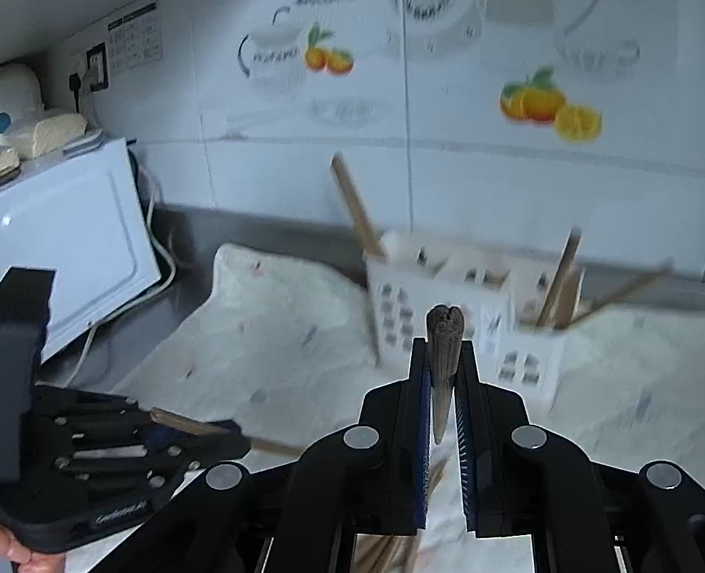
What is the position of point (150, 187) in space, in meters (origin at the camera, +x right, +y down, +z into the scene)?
(-0.369, -0.164, 0.720)

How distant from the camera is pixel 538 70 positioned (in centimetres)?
34.1

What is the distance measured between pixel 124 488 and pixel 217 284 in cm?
50.2

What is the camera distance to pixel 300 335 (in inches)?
21.39

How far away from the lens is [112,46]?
0.622m

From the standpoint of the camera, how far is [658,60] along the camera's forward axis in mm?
277

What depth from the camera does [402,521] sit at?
71 mm

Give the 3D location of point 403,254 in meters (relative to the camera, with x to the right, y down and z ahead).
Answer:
(0.050, -0.032, 0.434)

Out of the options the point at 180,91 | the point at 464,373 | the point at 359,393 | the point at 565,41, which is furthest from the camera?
the point at 180,91

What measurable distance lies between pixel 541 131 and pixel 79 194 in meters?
0.597

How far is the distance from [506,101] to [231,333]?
42.9 centimetres

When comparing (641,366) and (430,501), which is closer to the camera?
(430,501)

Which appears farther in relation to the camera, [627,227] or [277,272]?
[277,272]

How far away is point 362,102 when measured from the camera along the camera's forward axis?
448mm

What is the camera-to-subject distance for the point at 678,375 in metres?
0.366

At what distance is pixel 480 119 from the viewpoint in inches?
15.52

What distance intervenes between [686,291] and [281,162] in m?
0.494

